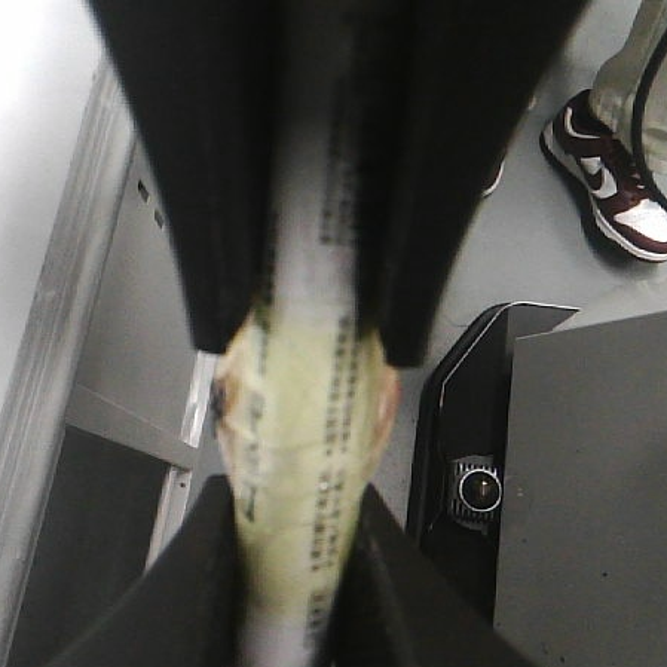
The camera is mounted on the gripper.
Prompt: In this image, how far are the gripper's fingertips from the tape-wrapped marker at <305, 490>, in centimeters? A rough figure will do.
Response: 3

